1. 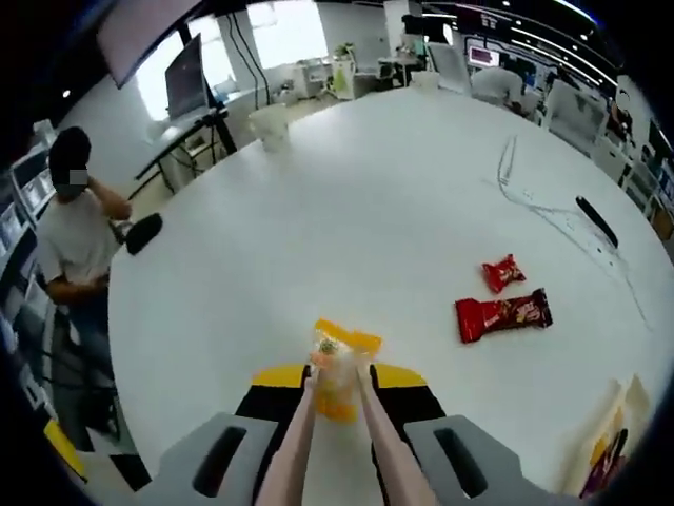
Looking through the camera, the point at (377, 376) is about 3 in away.
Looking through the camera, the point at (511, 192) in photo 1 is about 9 in away.
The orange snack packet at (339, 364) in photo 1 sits 5 in from the camera.
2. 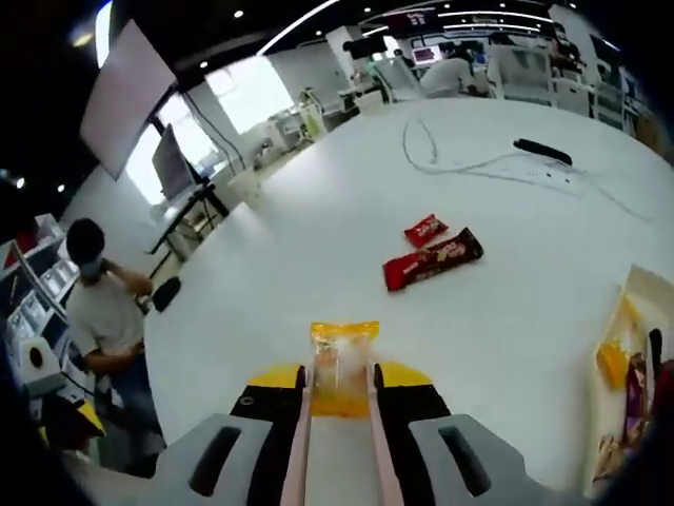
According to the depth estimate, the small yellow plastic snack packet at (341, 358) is 5 in from the camera.
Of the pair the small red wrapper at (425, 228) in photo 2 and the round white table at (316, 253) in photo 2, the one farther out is the round white table.
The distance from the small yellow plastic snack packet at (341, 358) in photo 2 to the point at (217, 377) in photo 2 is 7 in.
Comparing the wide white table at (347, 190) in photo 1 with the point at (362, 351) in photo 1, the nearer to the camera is the point at (362, 351) in photo 1.
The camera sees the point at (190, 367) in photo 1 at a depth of 6 in.
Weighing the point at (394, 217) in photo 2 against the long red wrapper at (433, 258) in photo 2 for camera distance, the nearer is the long red wrapper at (433, 258) in photo 2.
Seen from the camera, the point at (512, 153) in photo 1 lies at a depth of 12 in.
